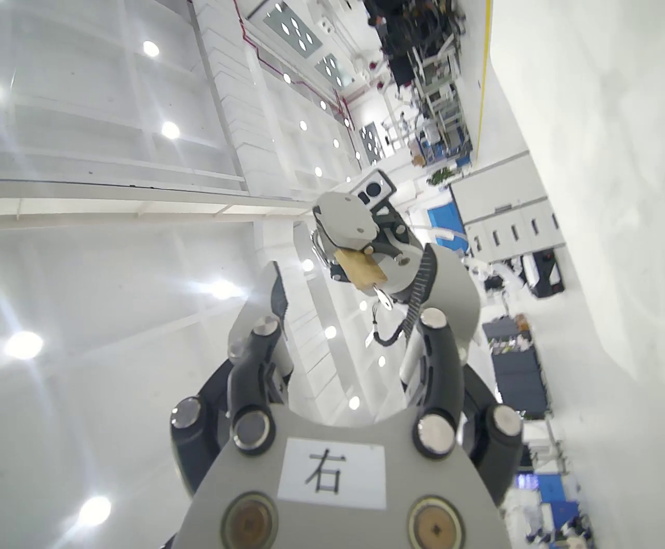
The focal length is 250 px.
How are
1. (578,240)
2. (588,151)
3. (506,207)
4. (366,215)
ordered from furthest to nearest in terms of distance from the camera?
(506,207)
(578,240)
(588,151)
(366,215)

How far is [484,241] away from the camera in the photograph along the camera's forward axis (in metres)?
1.977

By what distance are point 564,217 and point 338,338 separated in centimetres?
522.2

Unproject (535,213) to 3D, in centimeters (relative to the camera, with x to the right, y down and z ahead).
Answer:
(145.6, -34.3, 176.2)

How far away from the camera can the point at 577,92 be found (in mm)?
235

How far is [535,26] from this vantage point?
0.825 ft

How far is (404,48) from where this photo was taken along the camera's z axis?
3246mm

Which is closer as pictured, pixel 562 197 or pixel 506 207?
pixel 562 197

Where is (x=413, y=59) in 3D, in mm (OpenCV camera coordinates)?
(1195, -3054, 3653)

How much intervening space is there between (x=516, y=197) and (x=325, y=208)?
2.140 metres

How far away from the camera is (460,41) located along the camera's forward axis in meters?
3.494

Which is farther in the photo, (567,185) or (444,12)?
(444,12)

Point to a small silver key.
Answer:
(382, 298)

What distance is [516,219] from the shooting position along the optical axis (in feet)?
5.991

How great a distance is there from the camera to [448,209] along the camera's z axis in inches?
86.08

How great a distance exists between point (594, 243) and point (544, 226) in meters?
1.841

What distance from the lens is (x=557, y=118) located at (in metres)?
0.303

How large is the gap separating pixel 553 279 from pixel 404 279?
3095 millimetres
